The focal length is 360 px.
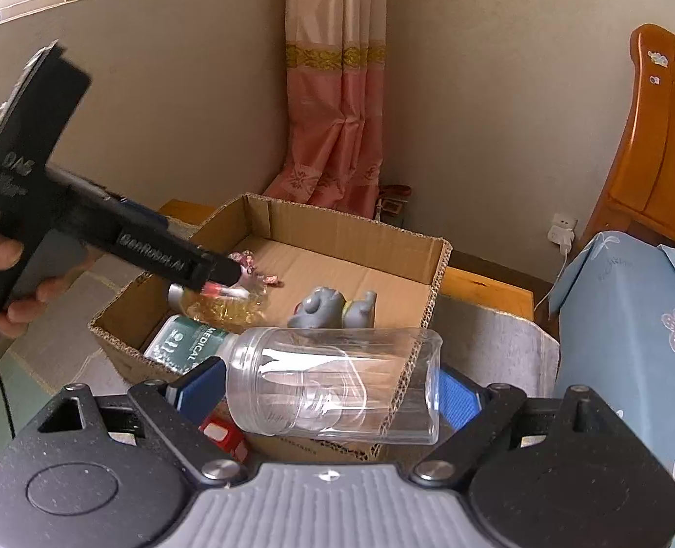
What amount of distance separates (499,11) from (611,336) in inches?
34.47

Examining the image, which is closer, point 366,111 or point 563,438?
point 563,438

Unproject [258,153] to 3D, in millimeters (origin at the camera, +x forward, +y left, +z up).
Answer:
(862, 197, 302)

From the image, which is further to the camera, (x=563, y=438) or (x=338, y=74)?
(x=338, y=74)

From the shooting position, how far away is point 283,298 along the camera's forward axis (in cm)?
37.8

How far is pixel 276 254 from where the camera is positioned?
432 millimetres

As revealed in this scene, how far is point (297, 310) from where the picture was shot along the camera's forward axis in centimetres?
32.2

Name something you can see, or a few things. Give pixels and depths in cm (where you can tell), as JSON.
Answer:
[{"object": "box", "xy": [355, 234], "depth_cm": 40.1}, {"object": "clear plastic jar", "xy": [337, 380]}, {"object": "curtain", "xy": [337, 117], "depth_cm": 81.3}]

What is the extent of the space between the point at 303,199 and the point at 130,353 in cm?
68.2

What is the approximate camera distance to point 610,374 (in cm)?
53.7

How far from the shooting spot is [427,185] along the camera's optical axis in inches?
45.75

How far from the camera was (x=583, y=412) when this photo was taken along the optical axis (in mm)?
72

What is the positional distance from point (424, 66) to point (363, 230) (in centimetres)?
81.1

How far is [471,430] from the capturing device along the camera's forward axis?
6.9 centimetres

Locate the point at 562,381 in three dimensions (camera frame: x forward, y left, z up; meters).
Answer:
(0.737, -0.551, -0.259)

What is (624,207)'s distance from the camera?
73.1cm

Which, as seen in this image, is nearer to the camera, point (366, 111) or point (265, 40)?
point (265, 40)

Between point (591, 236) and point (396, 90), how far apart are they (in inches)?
28.73
